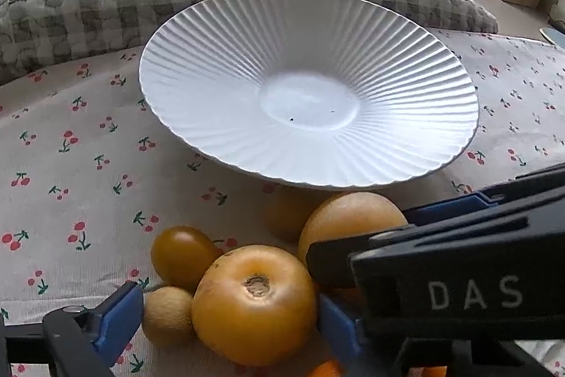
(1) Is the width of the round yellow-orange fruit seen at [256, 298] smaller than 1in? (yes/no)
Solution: No
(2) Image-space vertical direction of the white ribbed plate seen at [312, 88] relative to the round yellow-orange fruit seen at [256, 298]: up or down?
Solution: Up
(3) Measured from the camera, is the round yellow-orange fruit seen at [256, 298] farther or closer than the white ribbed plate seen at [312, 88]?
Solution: Closer
